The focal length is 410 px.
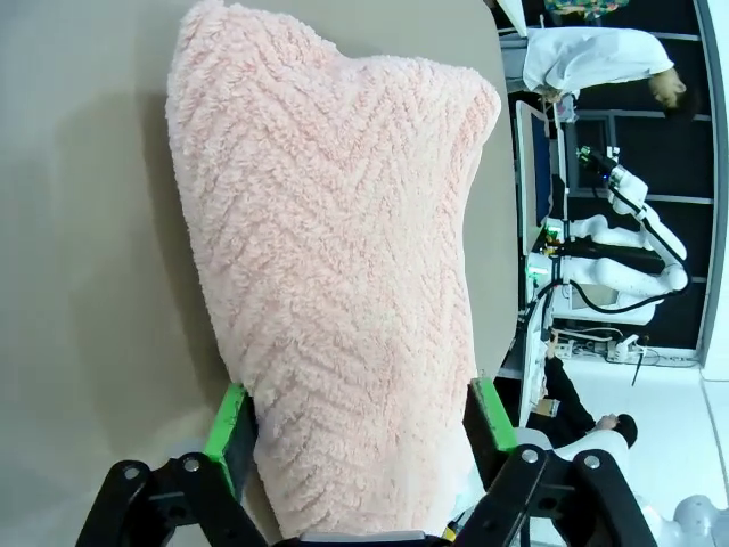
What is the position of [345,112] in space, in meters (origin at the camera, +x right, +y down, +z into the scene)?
(-0.005, -0.052, 0.120)

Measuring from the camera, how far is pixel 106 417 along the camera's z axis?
11.3 cm

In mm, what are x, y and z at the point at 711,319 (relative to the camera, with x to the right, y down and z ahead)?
(3620, 406, 3186)

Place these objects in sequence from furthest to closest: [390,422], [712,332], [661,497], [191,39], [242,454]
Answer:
[712,332] > [661,497] > [390,422] > [242,454] > [191,39]

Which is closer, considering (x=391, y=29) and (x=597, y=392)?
(x=391, y=29)

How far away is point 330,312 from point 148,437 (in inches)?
3.22

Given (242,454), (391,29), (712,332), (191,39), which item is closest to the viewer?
(191,39)

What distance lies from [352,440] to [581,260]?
5.560ft

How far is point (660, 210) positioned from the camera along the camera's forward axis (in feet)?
10.909

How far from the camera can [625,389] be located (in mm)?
3391

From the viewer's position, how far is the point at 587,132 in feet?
11.507

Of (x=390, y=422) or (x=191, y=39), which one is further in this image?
(x=390, y=422)

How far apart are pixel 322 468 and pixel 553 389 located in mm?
2120

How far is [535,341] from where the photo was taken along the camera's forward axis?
170.0cm

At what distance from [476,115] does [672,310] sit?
4676 mm

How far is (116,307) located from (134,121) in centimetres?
6.2

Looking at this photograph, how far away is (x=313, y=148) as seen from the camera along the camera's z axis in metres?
0.115

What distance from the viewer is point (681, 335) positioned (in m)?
3.537

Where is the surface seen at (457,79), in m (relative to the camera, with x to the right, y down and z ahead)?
(0.045, -0.097, 0.179)

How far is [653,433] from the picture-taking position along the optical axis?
8.900ft

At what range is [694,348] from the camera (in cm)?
349.4

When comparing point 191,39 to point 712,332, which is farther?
point 712,332

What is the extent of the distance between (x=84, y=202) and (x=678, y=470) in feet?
11.684
